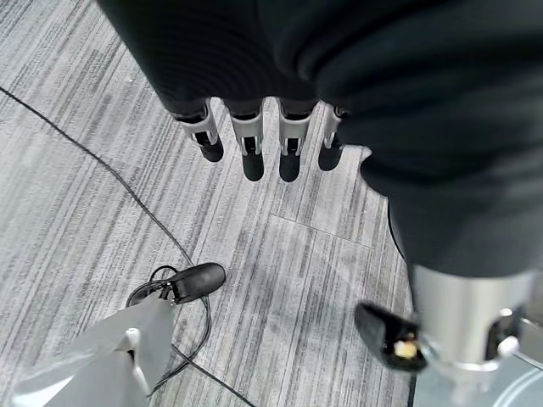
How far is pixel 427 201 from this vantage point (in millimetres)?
65

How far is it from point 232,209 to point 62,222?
0.314m

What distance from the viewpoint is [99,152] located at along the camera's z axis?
53.1 centimetres

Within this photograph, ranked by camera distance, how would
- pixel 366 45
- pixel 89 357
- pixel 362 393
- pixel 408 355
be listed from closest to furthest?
pixel 366 45 < pixel 408 355 < pixel 89 357 < pixel 362 393

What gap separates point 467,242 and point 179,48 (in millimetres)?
85

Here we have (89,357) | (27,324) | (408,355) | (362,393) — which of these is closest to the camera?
(408,355)

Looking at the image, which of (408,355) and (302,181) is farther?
(302,181)

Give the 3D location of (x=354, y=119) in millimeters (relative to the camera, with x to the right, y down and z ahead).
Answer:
(18, -24, 66)

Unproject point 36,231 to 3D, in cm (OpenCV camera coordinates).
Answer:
(-43.5, 2.5, 47.8)

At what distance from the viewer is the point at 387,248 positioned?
2.334 ft

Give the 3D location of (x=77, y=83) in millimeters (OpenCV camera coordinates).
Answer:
(-407, -272, 541)

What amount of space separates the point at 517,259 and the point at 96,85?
0.711 metres

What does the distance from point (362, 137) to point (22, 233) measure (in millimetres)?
626

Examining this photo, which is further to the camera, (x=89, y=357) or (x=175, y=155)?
(x=175, y=155)

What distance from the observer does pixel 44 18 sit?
54.1 centimetres

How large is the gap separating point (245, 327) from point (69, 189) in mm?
437

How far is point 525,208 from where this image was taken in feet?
0.194

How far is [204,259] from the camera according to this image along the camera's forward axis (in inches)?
22.05

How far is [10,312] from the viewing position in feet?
1.450

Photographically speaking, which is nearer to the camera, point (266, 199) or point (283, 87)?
point (283, 87)

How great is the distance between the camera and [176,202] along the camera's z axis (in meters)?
0.561

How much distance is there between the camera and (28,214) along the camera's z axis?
1.570 ft

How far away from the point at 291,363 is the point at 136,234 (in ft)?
1.376
